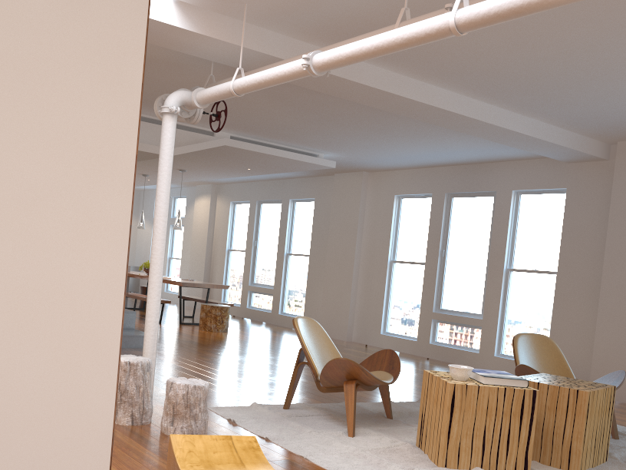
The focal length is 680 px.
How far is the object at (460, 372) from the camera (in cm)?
418.2
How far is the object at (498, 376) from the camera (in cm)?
424.8
